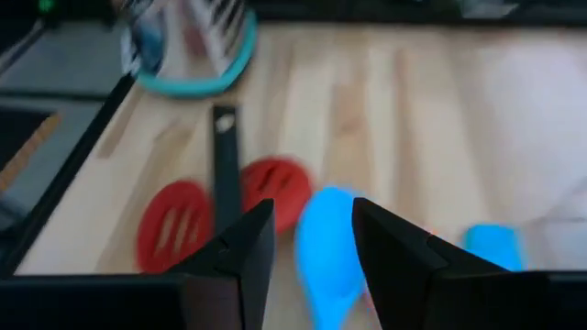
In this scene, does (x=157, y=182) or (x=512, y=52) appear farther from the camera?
(x=512, y=52)

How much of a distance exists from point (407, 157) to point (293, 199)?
12.2cm

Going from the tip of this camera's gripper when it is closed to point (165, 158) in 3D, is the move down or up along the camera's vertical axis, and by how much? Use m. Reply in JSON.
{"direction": "up", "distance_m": 0.026}

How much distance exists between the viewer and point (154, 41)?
0.963ft

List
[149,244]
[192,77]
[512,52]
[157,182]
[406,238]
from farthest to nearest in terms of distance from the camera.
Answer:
1. [512,52]
2. [192,77]
3. [157,182]
4. [149,244]
5. [406,238]

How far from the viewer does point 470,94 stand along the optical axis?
1.030 feet

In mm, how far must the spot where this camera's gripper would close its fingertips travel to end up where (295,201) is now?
110

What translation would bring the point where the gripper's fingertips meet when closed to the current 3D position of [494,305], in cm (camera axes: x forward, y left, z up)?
(-6.8, -1.8, -0.1)

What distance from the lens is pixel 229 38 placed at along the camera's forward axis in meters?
0.31

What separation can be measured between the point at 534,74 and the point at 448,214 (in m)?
0.22

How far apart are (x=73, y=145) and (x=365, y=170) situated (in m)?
0.29

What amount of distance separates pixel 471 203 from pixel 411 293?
0.22 metres

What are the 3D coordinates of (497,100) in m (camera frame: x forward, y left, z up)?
(0.308, -0.212, 0.068)

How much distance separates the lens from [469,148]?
0.28 metres

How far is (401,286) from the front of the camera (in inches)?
2.73

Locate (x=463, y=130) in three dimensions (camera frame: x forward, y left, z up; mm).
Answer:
(288, -165, 34)

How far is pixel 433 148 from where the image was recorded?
0.28 m

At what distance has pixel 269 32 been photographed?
1.292 feet

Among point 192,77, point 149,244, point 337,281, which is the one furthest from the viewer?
point 192,77

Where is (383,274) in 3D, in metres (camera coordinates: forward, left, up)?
(0.078, -0.024, -0.029)

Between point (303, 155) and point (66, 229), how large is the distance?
0.21 meters

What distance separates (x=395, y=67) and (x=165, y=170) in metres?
0.27

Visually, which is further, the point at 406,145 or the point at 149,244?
the point at 406,145

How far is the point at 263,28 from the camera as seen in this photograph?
0.40 m

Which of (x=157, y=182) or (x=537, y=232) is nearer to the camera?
(x=537, y=232)

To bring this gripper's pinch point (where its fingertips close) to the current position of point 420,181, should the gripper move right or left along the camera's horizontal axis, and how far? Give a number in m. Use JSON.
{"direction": "right", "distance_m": 0.100}

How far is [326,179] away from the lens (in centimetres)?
26.5
